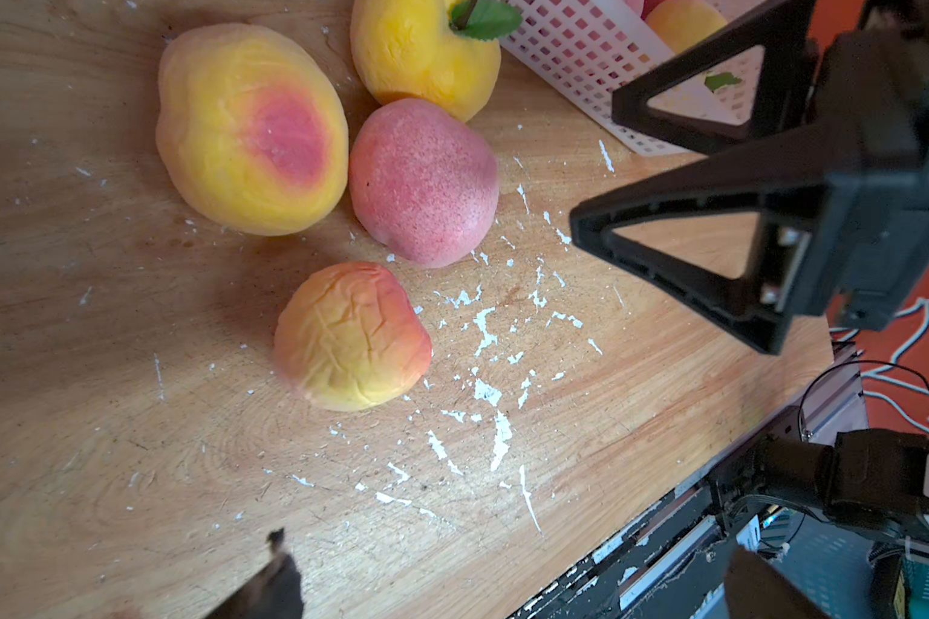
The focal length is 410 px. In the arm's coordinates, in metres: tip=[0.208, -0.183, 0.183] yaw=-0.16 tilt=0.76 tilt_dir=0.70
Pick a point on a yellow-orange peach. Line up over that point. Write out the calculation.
Yellow-orange peach: at (354, 347)
Going straight down, the gripper lands at: (348, 459)
Gap right in the image ≈ -0.013 m
Gap up in the image ≈ 0.057 m
Image right, in the arm's axes = (cos(yaw), sin(yaw)) = (cos(-0.16), sin(-0.16)) = (0.987, -0.159)
Image up, in the arm's axes = (-sin(yaw), cos(yaw)) = (0.159, 0.987)
Move = gap right · image right + gap up · image up = -0.013 · (0.987, -0.159) + 0.057 · (0.159, 0.987) = (-0.004, 0.058) m
Target = tip + move = (0.208, -0.183) + (-0.004, 0.058) = (0.204, -0.125) m
Length of the move = √((-0.004)² + 0.058²) = 0.058 m
Lined up to begin with (within 0.02 m)? 0.058 ≥ 0.02, so no
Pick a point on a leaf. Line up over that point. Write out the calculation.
Leaf: at (499, 20)
Going straight down, the gripper lands at: (348, 459)
Gap right in the image ≈ 0.047 m
Gap up in the image ≈ 0.209 m
Image right, in the arm's axes = (cos(yaw), sin(yaw)) = (cos(-0.16), sin(-0.16)) = (0.987, -0.159)
Image up, in the arm's axes = (-sin(yaw), cos(yaw)) = (0.159, 0.987)
Move = gap right · image right + gap up · image up = 0.047 · (0.987, -0.159) + 0.209 · (0.159, 0.987) = (0.080, 0.199) m
Target = tip + move = (0.208, -0.183) + (0.080, 0.199) = (0.288, 0.016) m
Length of the move = √(0.080² + 0.199²) = 0.214 m
Lined up to begin with (within 0.02 m)? 0.214 ≥ 0.02, so no
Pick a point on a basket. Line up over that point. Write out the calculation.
Basket: at (588, 45)
Going straight down, the gripper lands at: (348, 459)
Gap right in the image ≈ 0.125 m
Gap up in the image ≈ 0.242 m
Image right, in the arm's axes = (cos(yaw), sin(yaw)) = (cos(-0.16), sin(-0.16)) = (0.987, -0.159)
Image up, in the arm's axes = (-sin(yaw), cos(yaw)) = (0.159, 0.987)
Move = gap right · image right + gap up · image up = 0.125 · (0.987, -0.159) + 0.242 · (0.159, 0.987) = (0.162, 0.219) m
Target = tip + move = (0.208, -0.183) + (0.162, 0.219) = (0.370, 0.036) m
Length of the move = √(0.162² + 0.219²) = 0.272 m
Lined up to begin with (within 0.02 m)? 0.272 ≥ 0.02, so no
